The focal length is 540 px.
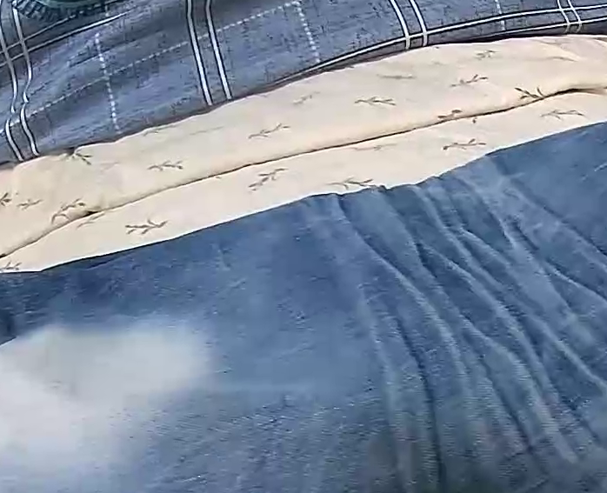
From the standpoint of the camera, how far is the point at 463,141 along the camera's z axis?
293 millimetres

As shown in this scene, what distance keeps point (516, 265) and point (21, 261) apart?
288 mm

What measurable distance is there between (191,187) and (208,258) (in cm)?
10.7

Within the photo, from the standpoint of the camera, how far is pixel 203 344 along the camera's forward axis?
0.199m

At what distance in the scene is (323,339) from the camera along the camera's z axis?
18.4 cm

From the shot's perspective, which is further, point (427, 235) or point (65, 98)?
point (65, 98)

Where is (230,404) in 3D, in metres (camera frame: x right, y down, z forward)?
(-0.026, 0.052, 0.174)

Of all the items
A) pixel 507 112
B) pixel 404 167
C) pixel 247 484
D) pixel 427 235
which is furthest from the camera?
pixel 507 112

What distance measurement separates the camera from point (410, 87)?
0.357 meters

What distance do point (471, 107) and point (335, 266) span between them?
18.0 cm

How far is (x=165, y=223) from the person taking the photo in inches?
11.40

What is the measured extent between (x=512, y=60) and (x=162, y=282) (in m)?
0.295

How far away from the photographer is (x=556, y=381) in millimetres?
151

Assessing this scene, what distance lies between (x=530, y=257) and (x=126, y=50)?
329mm

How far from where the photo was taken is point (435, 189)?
0.235m

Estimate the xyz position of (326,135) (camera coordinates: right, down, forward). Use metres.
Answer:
(0.012, -0.069, 0.325)

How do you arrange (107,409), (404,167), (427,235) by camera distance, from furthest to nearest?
(404,167) > (427,235) > (107,409)

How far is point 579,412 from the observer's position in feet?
0.465

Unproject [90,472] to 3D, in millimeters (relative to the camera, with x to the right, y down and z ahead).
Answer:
(-79, 73, 166)

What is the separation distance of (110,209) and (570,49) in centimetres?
35.3

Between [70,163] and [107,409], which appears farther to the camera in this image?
[70,163]

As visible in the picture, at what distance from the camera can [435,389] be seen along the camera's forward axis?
0.157 meters

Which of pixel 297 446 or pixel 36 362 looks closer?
pixel 297 446
